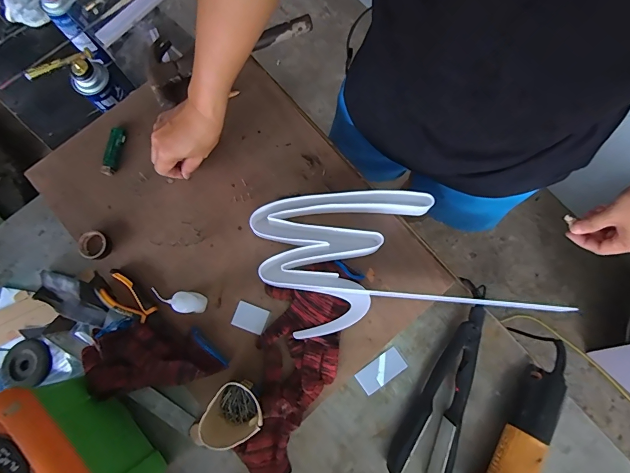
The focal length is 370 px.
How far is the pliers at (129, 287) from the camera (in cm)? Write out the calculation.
Opposite edges: (110, 272), (157, 310)
Physical span across the view ≈ 9.5 cm
Apparent span = √((157 − 110)² + (310 − 272)²) = 60 px
Depth = focal length × physical span / apparent span = 370 × 9.5 / 60 = 58.6 cm
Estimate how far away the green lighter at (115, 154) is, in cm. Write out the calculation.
Opposite edges: (120, 126), (107, 175)
Physical span across the view ≈ 8.4 cm
Apparent span = √((120 − 107)² + (175 − 126)²) = 51 px
Depth = focal length × physical span / apparent span = 370 × 8.4 / 51 = 60.9 cm
